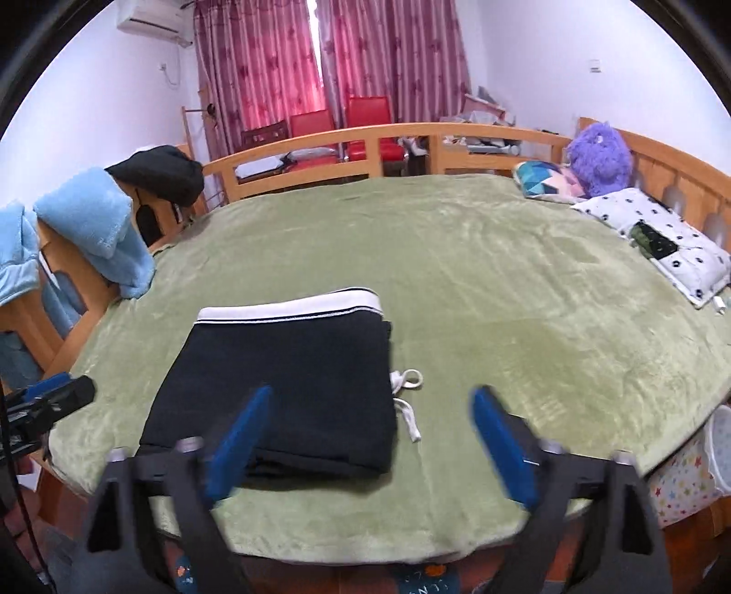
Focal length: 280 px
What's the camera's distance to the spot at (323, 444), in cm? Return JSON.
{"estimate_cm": 24.0}
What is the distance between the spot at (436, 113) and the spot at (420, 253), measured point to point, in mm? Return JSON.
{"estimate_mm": 2242}
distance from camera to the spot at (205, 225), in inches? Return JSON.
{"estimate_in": 39.9}
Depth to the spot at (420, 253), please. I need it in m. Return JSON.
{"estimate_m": 0.615}
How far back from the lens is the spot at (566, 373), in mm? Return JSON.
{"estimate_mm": 317}
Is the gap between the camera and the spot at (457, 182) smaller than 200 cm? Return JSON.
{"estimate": true}
